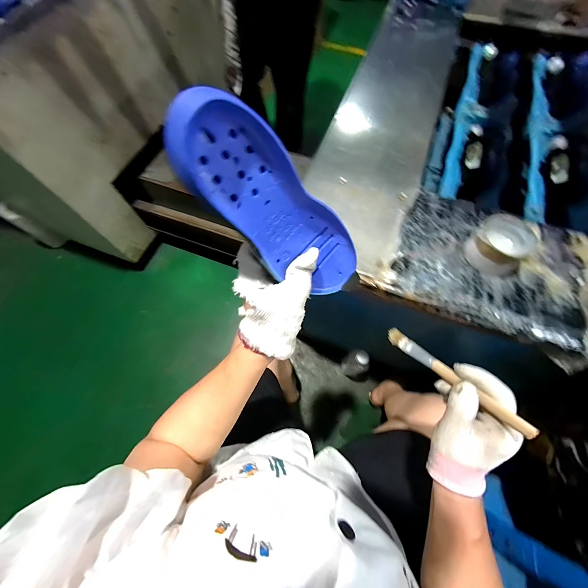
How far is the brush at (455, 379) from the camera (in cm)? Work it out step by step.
Opposite edges: (387, 331), (536, 438)
Physical span parallel to the image plane ≈ 18.9 cm
Apparent span = √((536 - 387)² + (438 - 331)²) = 183 px
Focal length ≈ 260 px
Distance from the camera = focal length · physical span / apparent span = 260 · 18.9 / 183 = 26.9 cm
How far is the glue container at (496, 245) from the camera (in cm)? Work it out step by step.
Opposite edges: (524, 221), (480, 273)
Physical span parallel to the image plane ≈ 11.3 cm
Apparent span = √((524 - 480)² + (273 - 221)²) = 68 px
Distance from the camera = focal length · physical span / apparent span = 260 · 11.3 / 68 = 43.2 cm
